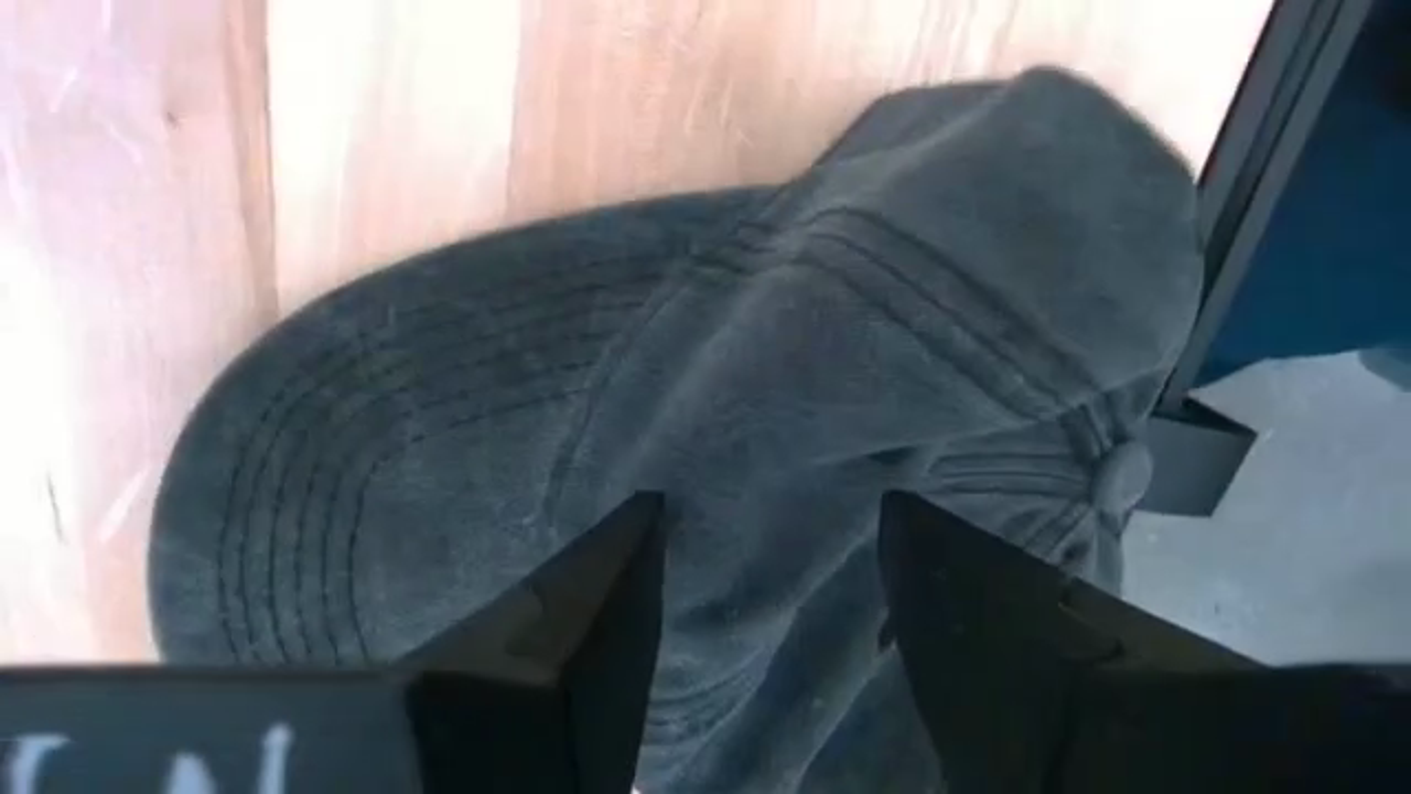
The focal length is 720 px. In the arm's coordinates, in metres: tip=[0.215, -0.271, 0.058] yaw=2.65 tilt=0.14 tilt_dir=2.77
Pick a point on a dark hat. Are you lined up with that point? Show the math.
Dark hat: at (728, 398)
Going straight down, the gripper lands at: (747, 462)
Gap right in the image ≈ -0.003 m
Gap up in the image ≈ 0.011 m
Image right, in the arm's axes = (cos(yaw), sin(yaw)) = (cos(2.65), sin(2.65)) = (-0.882, 0.472)
Image up, in the arm's axes = (-sin(yaw), cos(yaw)) = (-0.472, -0.882)
Move = gap right * image right + gap up * image up = -0.003 * (-0.882, 0.472) + 0.011 * (-0.472, -0.882) = (-0.003, -0.011) m
New position = tip + move = (0.215, -0.271) + (-0.003, -0.011) = (0.212, -0.282) m
Distance to move = sqrt((-0.003)^2 + (-0.011)^2) = 0.011 m
Lined up (within 0.02 m)? 0.011 < 0.02, so yes
